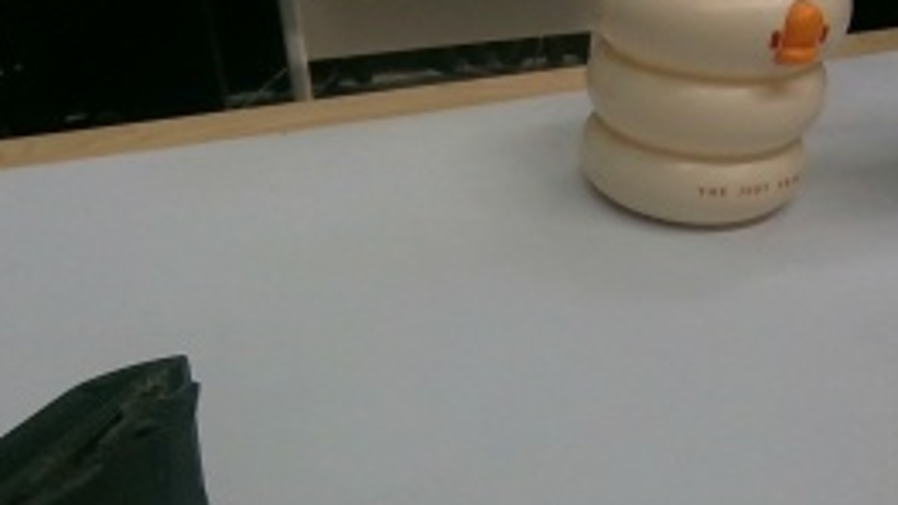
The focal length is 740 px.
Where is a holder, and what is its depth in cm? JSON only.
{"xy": [711, 97], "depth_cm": 28.9}
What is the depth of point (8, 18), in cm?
164.1
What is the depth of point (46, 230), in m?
0.324
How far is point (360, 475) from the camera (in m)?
0.217
